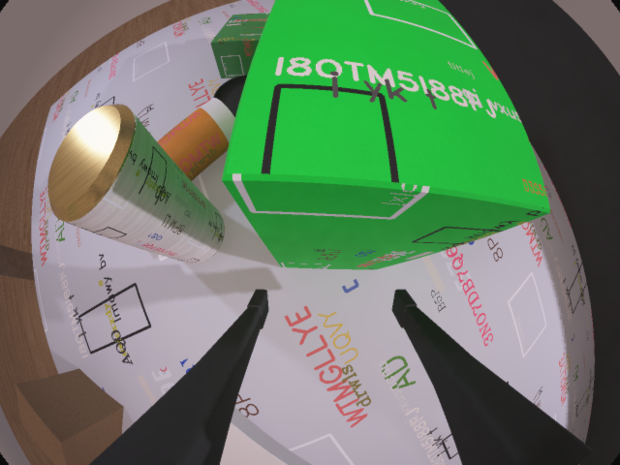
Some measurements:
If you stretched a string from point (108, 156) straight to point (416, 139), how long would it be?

8.9 cm.

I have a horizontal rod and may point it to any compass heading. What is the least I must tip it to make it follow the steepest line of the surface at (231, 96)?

1 deg.

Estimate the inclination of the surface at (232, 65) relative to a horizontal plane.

90 deg.

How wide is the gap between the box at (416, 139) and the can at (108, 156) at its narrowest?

4.8 cm.

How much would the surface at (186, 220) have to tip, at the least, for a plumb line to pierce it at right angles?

90 deg.

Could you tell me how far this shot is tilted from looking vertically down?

14 deg.

